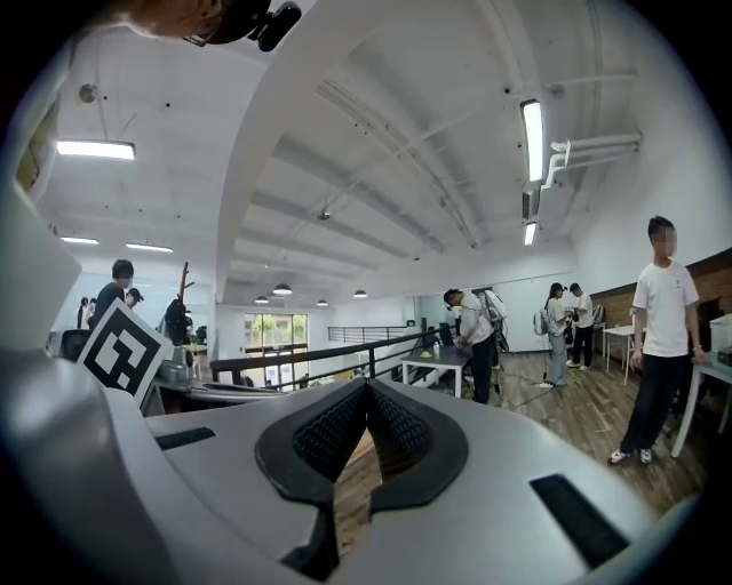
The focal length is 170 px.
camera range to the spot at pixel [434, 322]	600cm.
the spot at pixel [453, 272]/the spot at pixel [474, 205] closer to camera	The spot at pixel [474, 205].
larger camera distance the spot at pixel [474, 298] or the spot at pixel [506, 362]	The spot at pixel [506, 362].
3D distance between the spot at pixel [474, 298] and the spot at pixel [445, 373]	228cm.
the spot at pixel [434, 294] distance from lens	586cm.
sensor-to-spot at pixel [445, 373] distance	339cm.
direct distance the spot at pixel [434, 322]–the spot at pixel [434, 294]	106cm.
